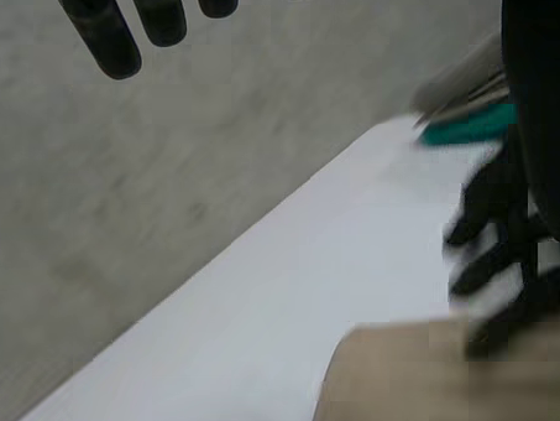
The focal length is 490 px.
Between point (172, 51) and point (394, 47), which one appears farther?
point (394, 47)

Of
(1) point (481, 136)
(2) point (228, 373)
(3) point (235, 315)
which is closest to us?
(2) point (228, 373)

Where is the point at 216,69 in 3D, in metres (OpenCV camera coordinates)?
(-0.094, -0.212, 0.731)

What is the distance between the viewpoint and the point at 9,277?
576 millimetres

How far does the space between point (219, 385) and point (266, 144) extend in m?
0.439

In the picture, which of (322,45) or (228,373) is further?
(322,45)

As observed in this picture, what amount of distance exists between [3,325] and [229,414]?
32.8 centimetres

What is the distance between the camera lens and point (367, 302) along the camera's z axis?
1.416ft

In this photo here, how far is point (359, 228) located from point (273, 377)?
221 millimetres

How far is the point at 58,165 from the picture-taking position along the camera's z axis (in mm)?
605

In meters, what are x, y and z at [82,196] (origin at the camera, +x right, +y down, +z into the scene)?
(-0.246, -0.018, 0.621)

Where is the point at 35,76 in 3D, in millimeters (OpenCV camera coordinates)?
(-291, -160, 588)

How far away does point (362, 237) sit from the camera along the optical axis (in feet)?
1.790

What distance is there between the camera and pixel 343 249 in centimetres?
54.1

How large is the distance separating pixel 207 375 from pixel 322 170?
46.9 centimetres

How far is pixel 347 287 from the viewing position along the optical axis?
468mm

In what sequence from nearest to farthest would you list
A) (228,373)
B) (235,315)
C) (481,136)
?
(228,373), (235,315), (481,136)

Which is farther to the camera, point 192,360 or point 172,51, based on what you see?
point 172,51

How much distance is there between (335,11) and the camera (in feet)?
2.868

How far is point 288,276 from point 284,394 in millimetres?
180

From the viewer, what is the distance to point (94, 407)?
509 mm

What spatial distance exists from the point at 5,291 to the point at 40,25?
31.5 cm

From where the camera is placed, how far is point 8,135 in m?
0.572
